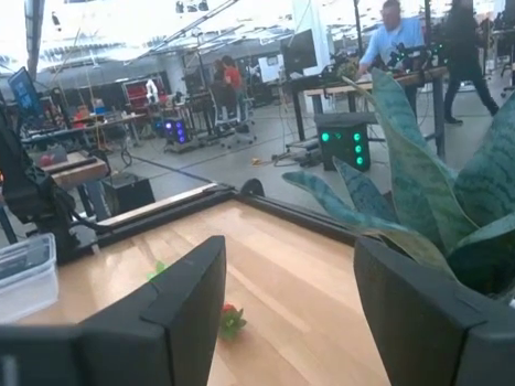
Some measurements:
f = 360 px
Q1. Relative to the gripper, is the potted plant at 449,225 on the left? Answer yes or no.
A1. no

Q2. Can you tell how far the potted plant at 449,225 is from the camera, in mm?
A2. 197 mm

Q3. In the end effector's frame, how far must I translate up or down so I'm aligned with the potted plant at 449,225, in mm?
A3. 29 mm down

